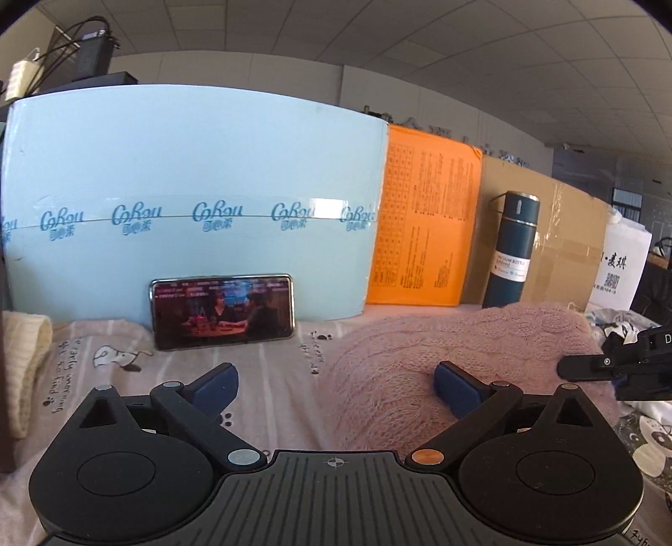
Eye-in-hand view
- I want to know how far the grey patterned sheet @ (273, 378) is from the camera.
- Around 26 cm
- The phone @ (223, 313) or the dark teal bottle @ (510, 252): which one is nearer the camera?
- The phone
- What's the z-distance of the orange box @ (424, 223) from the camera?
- Around 49 cm
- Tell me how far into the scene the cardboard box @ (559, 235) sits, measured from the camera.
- Around 54 cm
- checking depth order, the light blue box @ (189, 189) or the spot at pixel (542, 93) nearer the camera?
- The light blue box @ (189, 189)
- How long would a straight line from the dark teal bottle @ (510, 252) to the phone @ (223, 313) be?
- Around 44 cm
